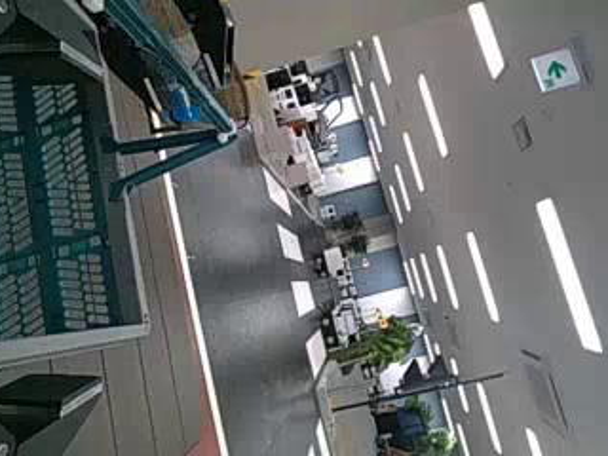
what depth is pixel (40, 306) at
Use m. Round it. 0.35 m
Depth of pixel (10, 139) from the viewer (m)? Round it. 0.37 m
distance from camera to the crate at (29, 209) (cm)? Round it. 37 cm
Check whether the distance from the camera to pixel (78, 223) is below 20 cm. nope
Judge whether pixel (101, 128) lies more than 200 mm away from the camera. yep
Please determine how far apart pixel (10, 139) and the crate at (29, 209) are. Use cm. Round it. 7 cm
